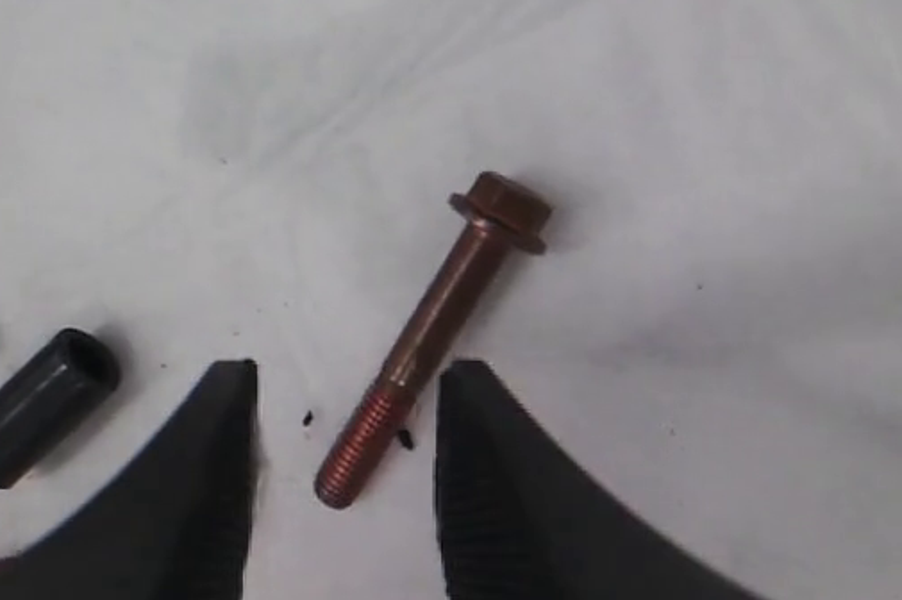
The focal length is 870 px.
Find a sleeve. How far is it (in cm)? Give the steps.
Pixel: (36, 406)
Edge pixels: (9, 381), (63, 438)
Apparent size = √((63 - 9)² + (438 - 381)²) = 79 px
True size ≈ 1.6 cm
Distance from the camera = focal length × true size / apparent size = 870 × 1.6 / 79 = 17.6 cm
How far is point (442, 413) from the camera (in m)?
0.105
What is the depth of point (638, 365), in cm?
16.4
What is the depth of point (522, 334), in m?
0.169
